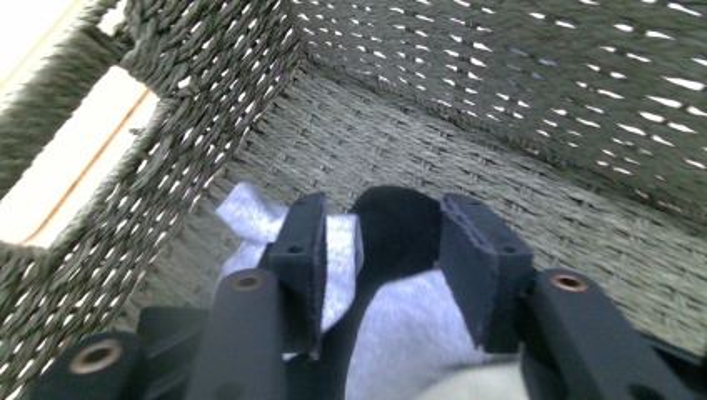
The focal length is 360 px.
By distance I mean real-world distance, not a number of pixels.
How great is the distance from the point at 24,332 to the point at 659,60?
268mm

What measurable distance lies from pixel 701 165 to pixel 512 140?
0.075m

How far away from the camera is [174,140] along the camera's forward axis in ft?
0.586

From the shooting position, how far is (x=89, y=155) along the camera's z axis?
0.249 m

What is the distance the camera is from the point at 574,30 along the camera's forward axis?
4.77 inches

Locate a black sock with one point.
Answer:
[397,225]

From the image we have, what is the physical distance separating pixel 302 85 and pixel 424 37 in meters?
0.093

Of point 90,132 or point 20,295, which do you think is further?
point 90,132

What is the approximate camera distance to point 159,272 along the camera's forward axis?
210 millimetres

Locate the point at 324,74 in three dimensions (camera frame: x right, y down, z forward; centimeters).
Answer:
(-1.8, -8.0, 23.1)

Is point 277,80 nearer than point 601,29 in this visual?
No

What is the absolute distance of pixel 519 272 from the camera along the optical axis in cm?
7.0

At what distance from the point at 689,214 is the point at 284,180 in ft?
0.662

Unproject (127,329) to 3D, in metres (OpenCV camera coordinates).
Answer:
(-0.127, 0.074, 0.203)

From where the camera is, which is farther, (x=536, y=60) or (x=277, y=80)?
(x=277, y=80)

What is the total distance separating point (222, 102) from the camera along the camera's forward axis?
0.195 meters

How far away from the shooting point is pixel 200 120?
187mm

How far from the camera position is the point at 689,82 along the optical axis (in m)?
0.115
